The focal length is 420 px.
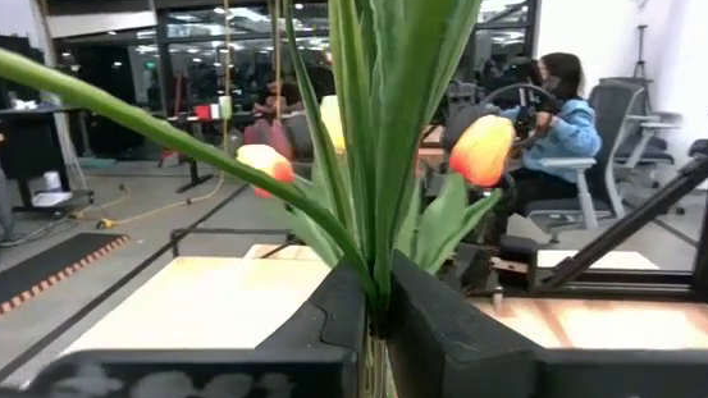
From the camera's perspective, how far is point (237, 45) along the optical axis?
13.418 ft

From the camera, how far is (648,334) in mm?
582

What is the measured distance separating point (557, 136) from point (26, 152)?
399.5 centimetres

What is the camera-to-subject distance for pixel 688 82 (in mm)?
3700

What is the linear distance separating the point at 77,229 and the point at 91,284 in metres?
1.17

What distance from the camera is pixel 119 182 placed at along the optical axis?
4.78 m

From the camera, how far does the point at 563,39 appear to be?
13.409 ft

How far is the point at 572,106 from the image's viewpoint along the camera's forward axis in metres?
2.21

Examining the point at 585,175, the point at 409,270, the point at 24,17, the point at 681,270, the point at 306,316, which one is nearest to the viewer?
the point at 306,316

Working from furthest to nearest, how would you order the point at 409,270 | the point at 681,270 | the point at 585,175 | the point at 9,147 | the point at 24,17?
the point at 24,17, the point at 9,147, the point at 585,175, the point at 681,270, the point at 409,270

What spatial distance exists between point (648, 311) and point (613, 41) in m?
4.34

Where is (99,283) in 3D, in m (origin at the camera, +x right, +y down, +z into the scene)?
(-1.542, 0.512, 2.440)

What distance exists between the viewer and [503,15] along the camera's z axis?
4.18 m

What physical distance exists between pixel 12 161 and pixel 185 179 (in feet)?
5.65

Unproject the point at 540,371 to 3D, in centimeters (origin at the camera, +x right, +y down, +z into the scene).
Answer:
(1.6, 1.5, 3.5)

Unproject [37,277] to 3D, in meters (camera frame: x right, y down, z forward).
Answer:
(-1.976, 0.489, 2.498)

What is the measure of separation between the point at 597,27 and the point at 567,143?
105.18 inches

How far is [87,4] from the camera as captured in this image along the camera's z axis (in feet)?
13.27

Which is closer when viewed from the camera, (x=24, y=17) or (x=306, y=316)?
(x=306, y=316)

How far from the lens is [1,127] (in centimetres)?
311.8

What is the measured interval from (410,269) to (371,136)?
3.2 cm

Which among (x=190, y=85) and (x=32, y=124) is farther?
(x=190, y=85)

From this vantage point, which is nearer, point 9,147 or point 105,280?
point 105,280
